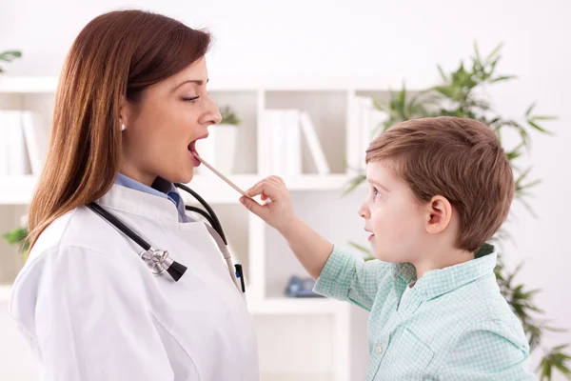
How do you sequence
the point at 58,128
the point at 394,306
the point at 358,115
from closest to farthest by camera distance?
1. the point at 58,128
2. the point at 394,306
3. the point at 358,115

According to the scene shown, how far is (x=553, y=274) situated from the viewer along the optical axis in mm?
2961

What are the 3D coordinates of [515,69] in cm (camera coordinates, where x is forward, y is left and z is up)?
(291, -104, 55)

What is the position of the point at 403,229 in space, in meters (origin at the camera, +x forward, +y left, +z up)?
(1.22, -0.22, -0.07)

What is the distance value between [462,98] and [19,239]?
6.26 ft

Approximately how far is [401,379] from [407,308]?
0.14 m

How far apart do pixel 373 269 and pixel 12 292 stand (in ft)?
2.58

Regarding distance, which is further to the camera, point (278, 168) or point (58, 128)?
point (278, 168)

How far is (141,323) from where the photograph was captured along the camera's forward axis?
3.19 feet

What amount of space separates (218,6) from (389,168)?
1.96 metres

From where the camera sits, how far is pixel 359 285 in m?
1.47

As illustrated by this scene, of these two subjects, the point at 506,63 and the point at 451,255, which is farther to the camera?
the point at 506,63

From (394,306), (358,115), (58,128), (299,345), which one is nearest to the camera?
(58,128)

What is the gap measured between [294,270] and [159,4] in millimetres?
1383

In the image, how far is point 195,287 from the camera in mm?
1101

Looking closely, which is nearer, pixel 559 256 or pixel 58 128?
pixel 58 128

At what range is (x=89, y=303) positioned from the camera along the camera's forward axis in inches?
36.6

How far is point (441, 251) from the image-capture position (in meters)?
1.23

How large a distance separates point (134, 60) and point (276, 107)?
6.01 ft

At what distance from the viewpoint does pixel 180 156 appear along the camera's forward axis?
1181 mm

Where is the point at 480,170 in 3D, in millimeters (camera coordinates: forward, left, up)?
(1175, -356, 37)

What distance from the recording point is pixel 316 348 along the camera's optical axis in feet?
10.2

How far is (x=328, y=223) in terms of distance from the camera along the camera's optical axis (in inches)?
119
